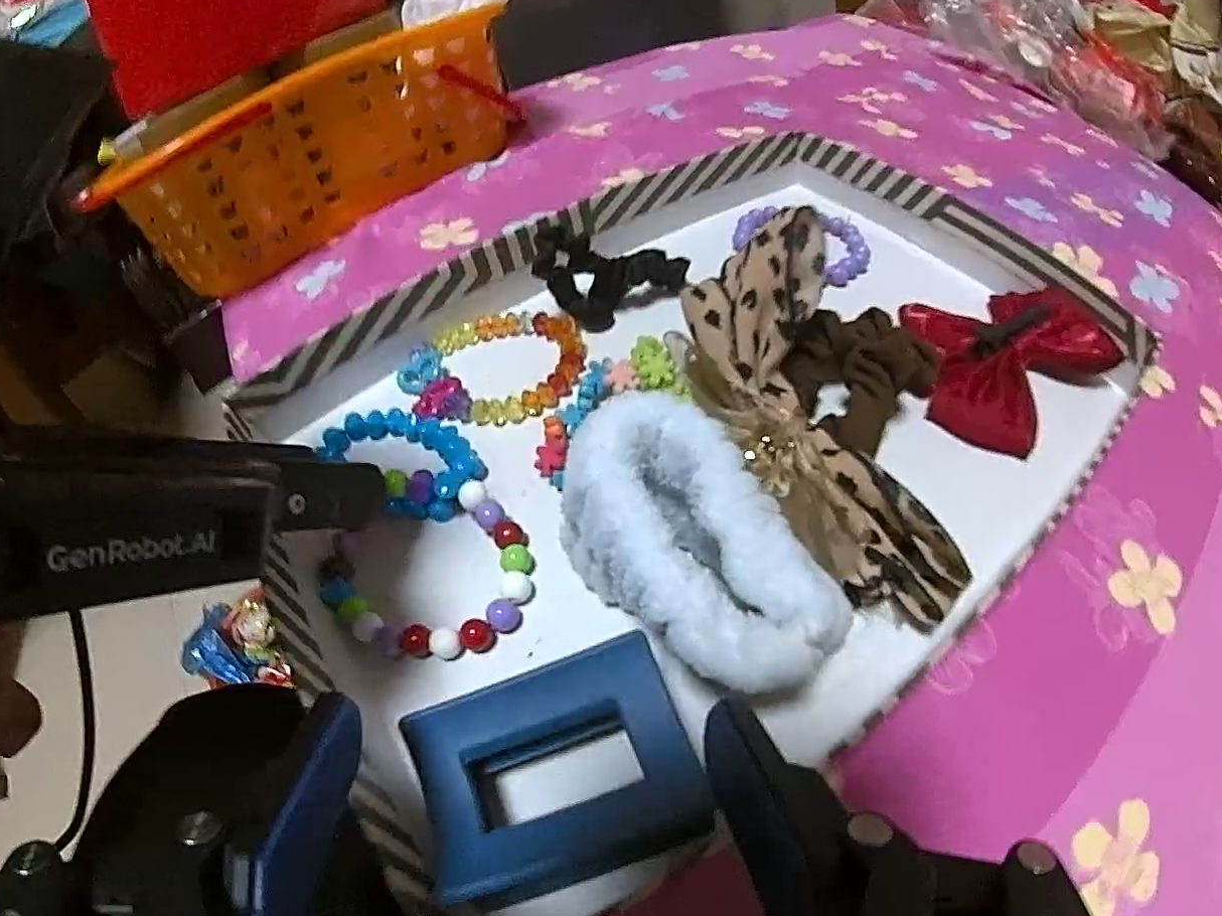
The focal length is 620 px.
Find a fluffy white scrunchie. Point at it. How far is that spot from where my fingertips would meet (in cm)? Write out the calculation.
Where the fingertips would meet: at (531, 713), depth ≈ 12.9 cm
Fluffy white scrunchie: at (674, 535), depth ≈ 13.8 cm
Forward = object depth − fingertip depth = 13.8 − 12.9 = 0.9 cm
Right of the fingertips ≈ 3.3 cm
Down from the fingertips ≈ -3.9 cm
Straight-line distance = √(forward² + right² + down²) = √(0.9² + 3.3² + (-3.9)²) = 5.2 cm
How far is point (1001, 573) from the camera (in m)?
0.15
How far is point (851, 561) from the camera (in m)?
0.15
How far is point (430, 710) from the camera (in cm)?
14.2
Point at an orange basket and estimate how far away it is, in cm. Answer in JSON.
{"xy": [289, 167], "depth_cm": 31.5}
